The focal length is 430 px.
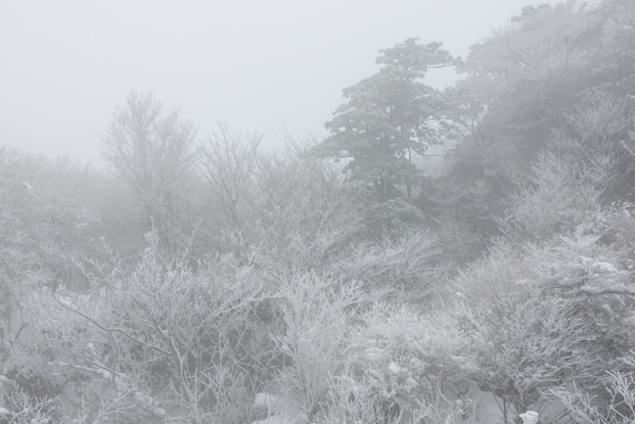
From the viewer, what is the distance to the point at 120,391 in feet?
31.5

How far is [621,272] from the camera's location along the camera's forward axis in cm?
911

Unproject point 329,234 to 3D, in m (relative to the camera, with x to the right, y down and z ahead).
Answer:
(0.36, 0.85, 15.43)

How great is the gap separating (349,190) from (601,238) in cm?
854

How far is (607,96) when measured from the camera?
18072 mm

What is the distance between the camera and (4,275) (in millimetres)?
13215

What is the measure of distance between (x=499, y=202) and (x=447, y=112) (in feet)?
16.8

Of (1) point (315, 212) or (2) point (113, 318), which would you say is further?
(1) point (315, 212)

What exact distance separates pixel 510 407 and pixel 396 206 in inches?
375

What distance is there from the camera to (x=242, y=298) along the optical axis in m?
12.1

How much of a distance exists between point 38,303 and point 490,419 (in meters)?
11.1

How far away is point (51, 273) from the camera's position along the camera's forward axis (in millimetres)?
14283

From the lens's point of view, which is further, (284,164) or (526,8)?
(526,8)

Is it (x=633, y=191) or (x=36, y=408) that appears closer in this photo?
(x=36, y=408)

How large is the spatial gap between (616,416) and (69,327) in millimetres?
12525

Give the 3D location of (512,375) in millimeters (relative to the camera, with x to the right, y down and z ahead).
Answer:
(3837, 3278, 8623)

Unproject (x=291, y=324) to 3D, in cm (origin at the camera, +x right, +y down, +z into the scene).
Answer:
(-66, 270, 1002)

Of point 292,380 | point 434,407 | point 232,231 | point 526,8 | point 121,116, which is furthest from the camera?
point 526,8

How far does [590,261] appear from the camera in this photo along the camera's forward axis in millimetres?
9214

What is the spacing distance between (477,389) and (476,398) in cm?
20

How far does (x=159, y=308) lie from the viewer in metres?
10.6

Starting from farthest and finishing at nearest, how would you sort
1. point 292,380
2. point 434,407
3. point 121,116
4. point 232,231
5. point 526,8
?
point 526,8
point 121,116
point 232,231
point 292,380
point 434,407

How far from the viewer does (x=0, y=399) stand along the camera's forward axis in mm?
9094
